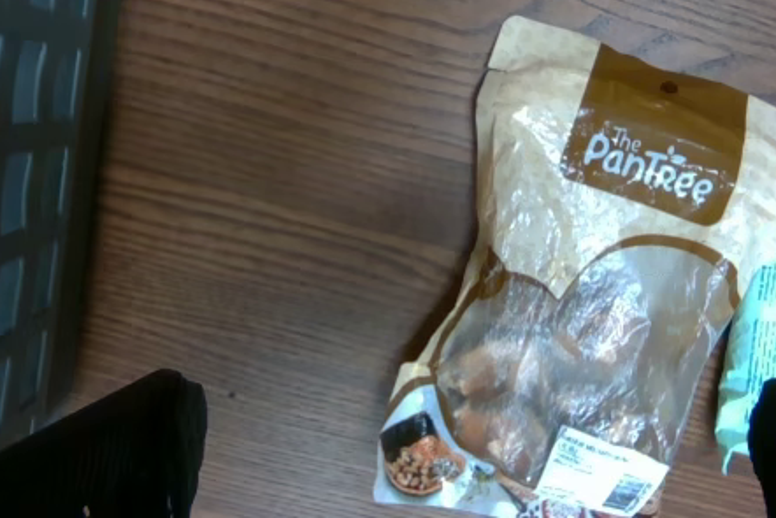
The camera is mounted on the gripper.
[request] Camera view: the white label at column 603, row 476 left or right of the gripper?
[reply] right
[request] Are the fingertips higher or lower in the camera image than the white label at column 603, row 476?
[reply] higher
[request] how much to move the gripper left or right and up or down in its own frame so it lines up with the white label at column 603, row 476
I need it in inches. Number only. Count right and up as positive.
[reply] [+2.3, -5.7]
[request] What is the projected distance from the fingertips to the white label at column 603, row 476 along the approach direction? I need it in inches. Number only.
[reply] 3.9
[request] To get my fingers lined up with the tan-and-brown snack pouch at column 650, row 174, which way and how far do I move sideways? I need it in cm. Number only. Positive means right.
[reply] +7.4
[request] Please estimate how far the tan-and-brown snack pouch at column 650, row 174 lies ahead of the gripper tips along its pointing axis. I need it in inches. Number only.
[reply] 5.6
